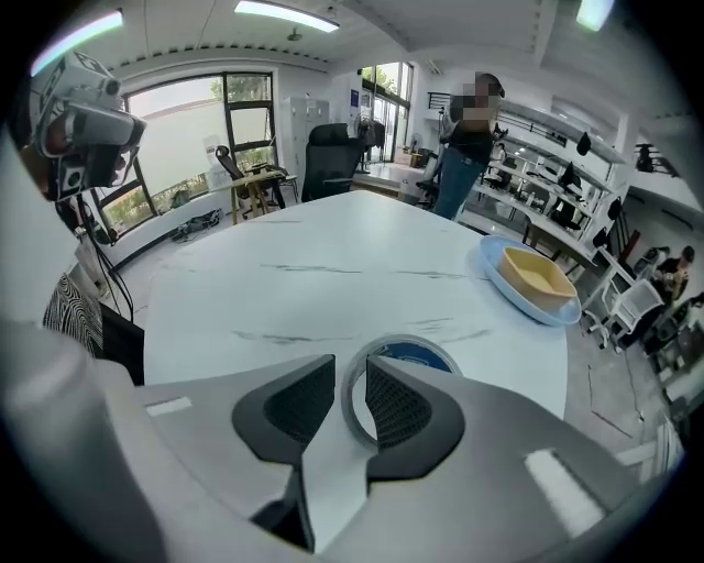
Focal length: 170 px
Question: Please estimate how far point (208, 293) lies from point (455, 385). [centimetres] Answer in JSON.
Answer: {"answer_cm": 31.2}

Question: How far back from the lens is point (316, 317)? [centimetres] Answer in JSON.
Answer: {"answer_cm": 19.5}

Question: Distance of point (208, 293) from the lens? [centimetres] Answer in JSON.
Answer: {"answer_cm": 21.0}

